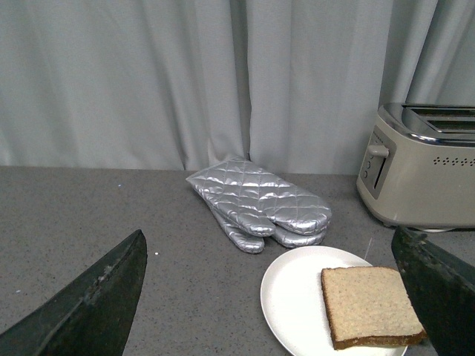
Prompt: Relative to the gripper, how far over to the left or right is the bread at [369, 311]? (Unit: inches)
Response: right: 6.2

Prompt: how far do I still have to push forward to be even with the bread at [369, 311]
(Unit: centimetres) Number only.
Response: 15.9

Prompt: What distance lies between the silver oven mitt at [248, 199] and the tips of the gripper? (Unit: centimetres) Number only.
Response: 44.0

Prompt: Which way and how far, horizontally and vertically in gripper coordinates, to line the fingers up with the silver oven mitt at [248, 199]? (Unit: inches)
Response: right: 0.4 and down: 9.1

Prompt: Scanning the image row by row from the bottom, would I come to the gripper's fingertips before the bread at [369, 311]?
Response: no

